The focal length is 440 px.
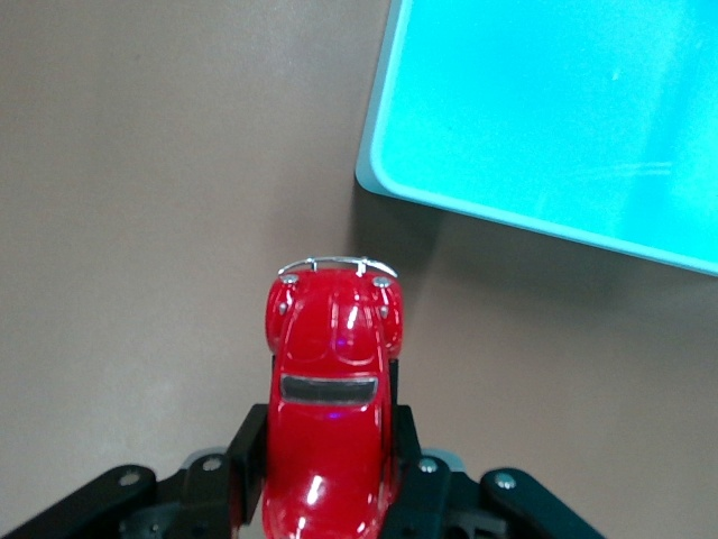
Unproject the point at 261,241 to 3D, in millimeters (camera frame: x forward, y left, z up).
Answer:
(257, 59, 17)

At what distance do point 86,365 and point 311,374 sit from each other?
0.187 metres

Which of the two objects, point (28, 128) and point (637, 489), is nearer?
point (28, 128)

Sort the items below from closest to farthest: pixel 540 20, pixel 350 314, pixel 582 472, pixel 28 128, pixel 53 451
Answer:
pixel 350 314, pixel 28 128, pixel 53 451, pixel 540 20, pixel 582 472

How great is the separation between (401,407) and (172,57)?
220mm

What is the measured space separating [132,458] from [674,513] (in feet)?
1.309

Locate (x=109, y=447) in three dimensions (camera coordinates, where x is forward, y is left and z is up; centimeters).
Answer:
(25.5, 15.0, -10.4)

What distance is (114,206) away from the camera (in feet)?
0.788

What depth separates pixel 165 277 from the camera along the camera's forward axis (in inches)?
9.82

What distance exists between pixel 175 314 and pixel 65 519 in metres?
0.166

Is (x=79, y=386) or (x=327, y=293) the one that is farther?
(x=79, y=386)

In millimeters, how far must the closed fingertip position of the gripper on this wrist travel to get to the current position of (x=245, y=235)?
135

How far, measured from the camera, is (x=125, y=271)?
0.245 metres

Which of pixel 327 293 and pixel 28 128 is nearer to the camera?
pixel 327 293

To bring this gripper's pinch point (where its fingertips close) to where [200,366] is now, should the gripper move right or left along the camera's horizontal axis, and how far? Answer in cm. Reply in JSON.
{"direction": "left", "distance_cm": 8.6}

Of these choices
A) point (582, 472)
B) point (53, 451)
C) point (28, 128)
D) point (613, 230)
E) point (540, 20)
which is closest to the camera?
point (28, 128)

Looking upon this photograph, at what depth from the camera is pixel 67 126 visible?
0.759 ft

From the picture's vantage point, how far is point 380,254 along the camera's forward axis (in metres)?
0.271

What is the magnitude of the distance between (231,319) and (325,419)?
0.149 meters

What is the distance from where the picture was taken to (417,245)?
0.900 ft

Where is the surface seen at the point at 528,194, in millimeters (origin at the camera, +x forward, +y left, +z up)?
(281, -108, 50)

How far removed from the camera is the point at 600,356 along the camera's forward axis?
0.309 m

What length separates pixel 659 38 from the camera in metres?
0.286

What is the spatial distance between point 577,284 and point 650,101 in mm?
132

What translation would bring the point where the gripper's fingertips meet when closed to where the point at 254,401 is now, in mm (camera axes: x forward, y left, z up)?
(103, 56, -21)

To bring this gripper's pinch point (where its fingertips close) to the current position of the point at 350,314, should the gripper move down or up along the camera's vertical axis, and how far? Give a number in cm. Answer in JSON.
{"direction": "up", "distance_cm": 4.6}

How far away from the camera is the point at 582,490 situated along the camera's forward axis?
32.0cm
